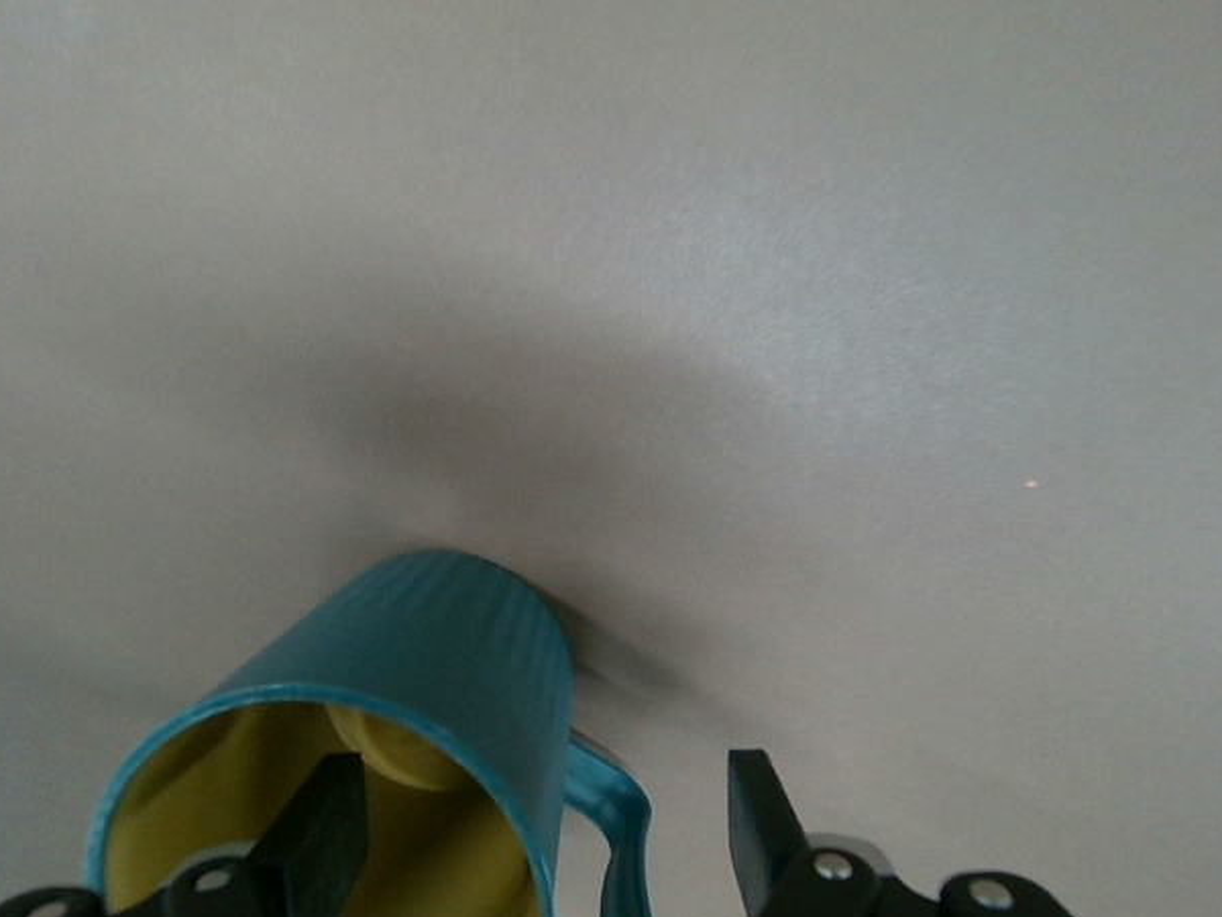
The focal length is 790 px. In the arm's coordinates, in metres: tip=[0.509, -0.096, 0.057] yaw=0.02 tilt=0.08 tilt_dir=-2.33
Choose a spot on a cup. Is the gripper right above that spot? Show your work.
Cup: at (410, 783)
Spot straight below the gripper: (545, 779)
Error right in the image ≈ -0.045 m
Error up in the image ≈ -0.031 m
Image right, in the arm's axes = (cos(yaw), sin(yaw)) = (cos(0.02), sin(0.02)) = (1.000, 0.020)
Image up, in the arm's axes = (-sin(yaw), cos(yaw)) = (-0.020, 1.000)
Move = error right × image right + error up × image up = -0.045 × (1.000, 0.020) + (-0.031) × (-0.020, 1.000) = (-0.044, -0.032) m
Target = tip + move = (0.509, -0.096) + (-0.044, -0.032) = (0.465, -0.128) m
Distance to move = √((-0.044)² + (-0.032)²) = 0.054 m
Lined up (within 0.02 m)? 0.054 ≥ 0.02, so no
